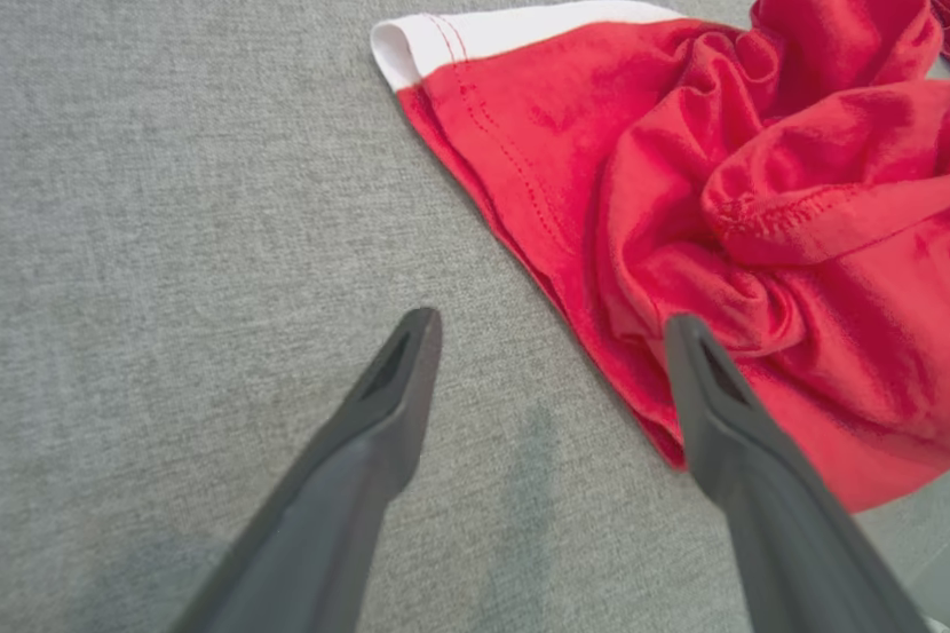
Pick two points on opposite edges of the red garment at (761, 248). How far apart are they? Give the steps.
Real size ≈ 18.2 cm
Edges: (639, 3), (887, 499)
Size in pixels = √((887 - 639)² + (499 - 3)²) = 555 px
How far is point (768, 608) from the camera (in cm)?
6.3
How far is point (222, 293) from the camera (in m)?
0.122
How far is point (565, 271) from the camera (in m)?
0.157
